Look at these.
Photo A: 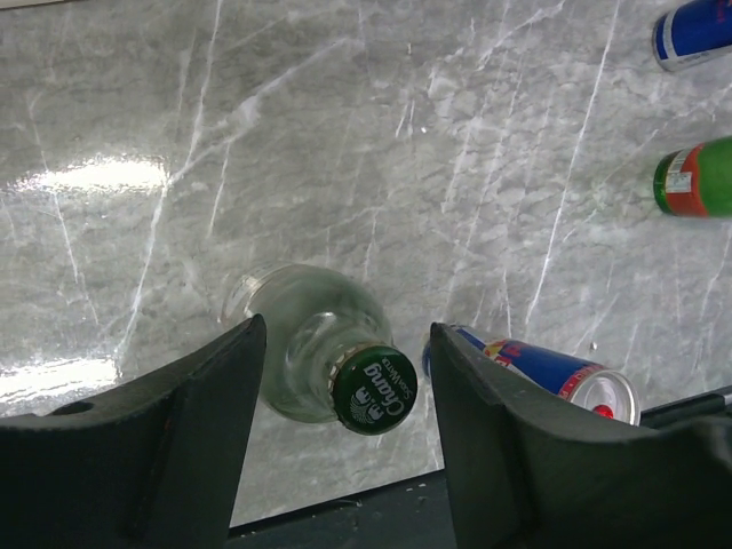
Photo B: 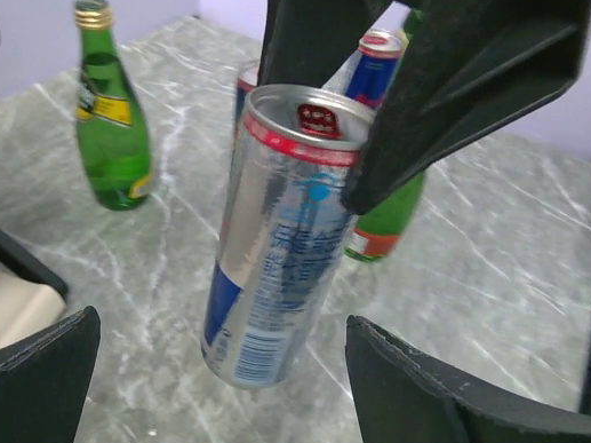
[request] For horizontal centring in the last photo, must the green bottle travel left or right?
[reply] right
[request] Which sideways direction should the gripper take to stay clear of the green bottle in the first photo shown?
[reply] left
